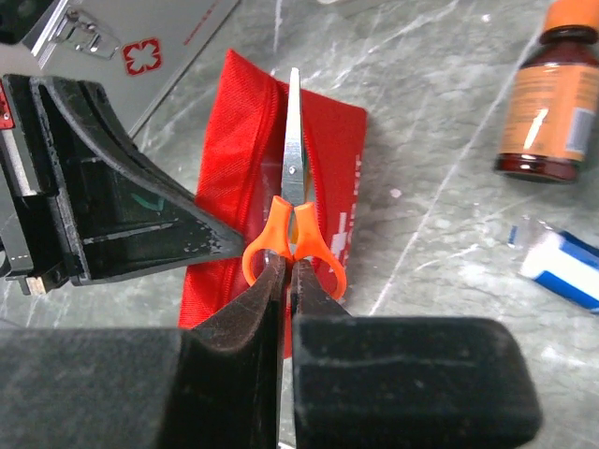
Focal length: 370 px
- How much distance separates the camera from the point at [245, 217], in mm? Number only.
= 204
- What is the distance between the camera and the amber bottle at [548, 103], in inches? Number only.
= 8
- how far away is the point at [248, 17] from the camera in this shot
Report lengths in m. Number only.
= 0.32
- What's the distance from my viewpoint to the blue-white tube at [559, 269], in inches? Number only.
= 8
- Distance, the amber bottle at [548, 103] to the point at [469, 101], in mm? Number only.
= 61
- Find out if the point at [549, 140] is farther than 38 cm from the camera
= No
